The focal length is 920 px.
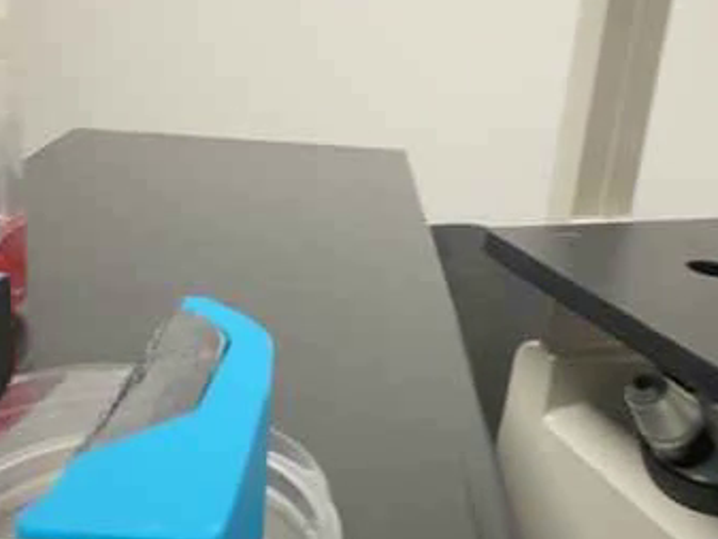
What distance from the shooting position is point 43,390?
289mm

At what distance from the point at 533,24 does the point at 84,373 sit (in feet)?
2.94

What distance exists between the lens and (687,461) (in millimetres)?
382

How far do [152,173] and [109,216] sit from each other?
0.351 ft

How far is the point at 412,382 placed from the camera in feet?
1.08

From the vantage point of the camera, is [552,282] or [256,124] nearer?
[552,282]

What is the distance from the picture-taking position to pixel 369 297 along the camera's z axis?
0.41 meters

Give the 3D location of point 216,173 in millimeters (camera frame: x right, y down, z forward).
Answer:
(-95, -64, 614)

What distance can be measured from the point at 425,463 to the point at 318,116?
865mm

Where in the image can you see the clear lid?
(67, 407)

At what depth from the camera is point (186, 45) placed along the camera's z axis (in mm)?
1063

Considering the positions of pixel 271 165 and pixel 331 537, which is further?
pixel 271 165

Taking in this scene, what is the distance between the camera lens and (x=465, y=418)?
307 mm

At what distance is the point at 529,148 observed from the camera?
1.14 metres

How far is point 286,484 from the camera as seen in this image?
248 millimetres

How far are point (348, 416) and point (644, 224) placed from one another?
0.761ft

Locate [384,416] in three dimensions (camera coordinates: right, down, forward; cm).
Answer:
(0.8, 4.8, 30.3)

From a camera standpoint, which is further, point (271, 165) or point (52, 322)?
point (271, 165)
